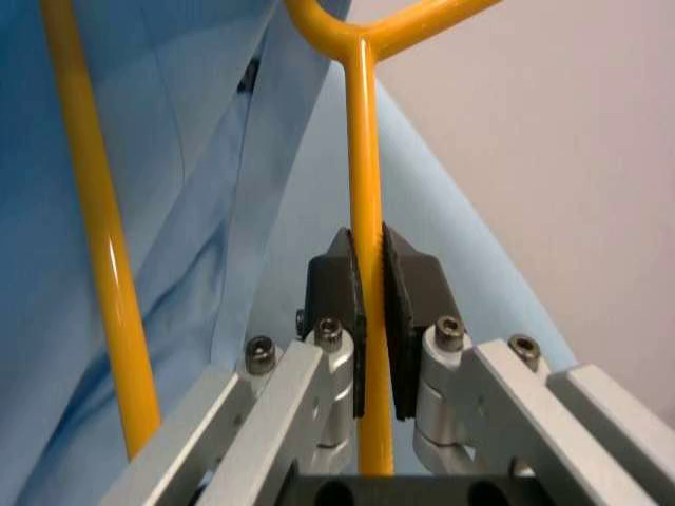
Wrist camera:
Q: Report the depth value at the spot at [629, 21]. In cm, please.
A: 46.8 cm
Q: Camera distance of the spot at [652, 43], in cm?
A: 46.4 cm
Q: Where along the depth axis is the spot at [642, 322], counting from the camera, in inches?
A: 21.1 in
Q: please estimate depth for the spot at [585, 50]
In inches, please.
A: 19.3 in
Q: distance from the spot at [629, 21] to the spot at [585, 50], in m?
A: 0.052 m
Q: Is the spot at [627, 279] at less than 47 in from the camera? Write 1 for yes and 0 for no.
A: 1
